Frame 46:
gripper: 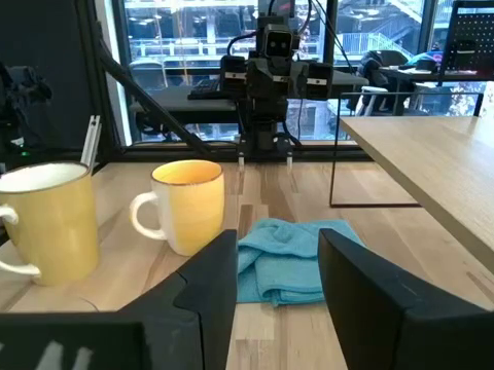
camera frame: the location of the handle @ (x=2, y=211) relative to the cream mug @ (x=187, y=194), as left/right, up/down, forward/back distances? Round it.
16 centimetres to the left, 1 centimetre down, 6 centimetres back
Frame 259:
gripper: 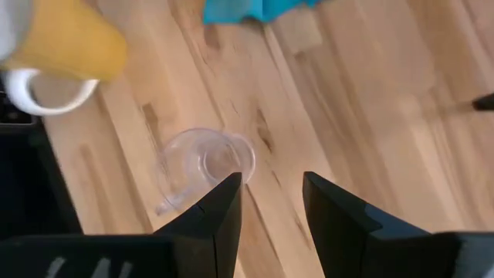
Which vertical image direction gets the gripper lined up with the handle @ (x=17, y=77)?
up
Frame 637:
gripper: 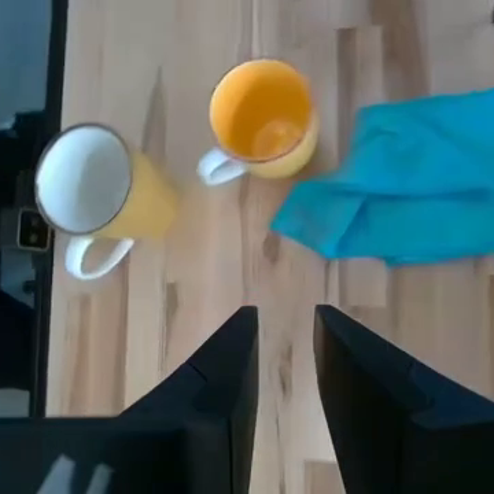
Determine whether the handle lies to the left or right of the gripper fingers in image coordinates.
left
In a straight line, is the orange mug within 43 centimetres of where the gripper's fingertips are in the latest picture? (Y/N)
Y
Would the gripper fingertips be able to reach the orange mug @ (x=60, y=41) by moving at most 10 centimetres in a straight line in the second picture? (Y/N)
N
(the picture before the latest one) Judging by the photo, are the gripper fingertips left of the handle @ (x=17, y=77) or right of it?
right
